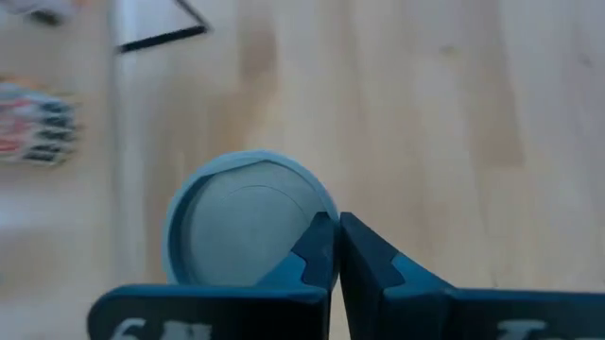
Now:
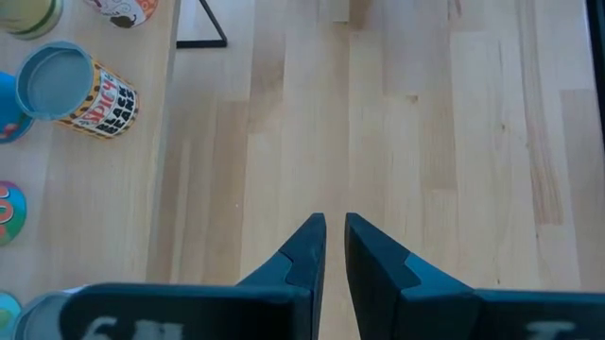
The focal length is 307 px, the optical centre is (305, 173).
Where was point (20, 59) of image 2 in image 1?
out of view
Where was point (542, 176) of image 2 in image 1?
out of view
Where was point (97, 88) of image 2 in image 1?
[1, 109]
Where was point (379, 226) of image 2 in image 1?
[422, 225]
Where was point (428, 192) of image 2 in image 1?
[484, 173]
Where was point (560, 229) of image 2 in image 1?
out of view
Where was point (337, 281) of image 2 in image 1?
hidden
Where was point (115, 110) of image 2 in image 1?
[44, 133]
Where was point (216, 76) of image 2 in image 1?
[201, 69]
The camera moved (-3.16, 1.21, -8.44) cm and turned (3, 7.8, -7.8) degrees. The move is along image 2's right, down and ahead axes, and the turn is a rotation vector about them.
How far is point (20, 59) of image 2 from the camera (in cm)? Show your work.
Match in image 1: out of view, so can't triangulate
Depth ≈ 30.5 cm
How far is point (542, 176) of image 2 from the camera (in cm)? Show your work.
Match in image 1: out of view, so can't triangulate
Depth ≈ 39.7 cm
